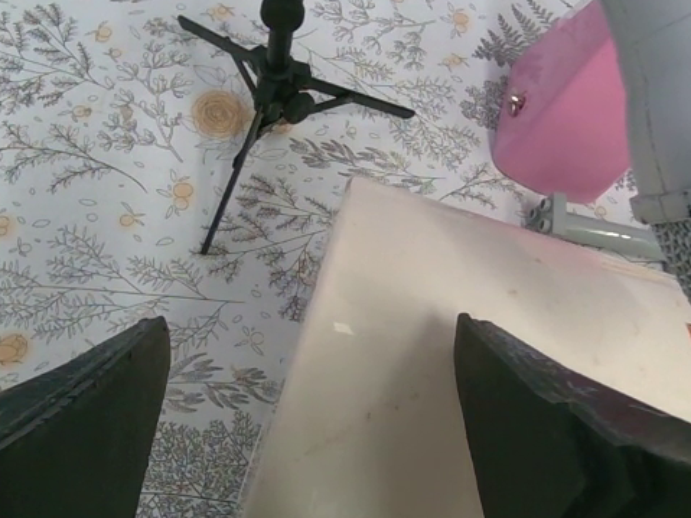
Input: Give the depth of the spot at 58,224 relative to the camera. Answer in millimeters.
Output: 393 mm
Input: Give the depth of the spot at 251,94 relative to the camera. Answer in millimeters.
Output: 451 mm
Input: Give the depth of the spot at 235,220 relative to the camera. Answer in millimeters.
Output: 417 mm
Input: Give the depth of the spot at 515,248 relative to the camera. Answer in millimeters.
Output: 181 mm
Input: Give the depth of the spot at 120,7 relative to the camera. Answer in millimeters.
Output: 456 mm
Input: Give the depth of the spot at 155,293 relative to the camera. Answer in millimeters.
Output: 390 mm
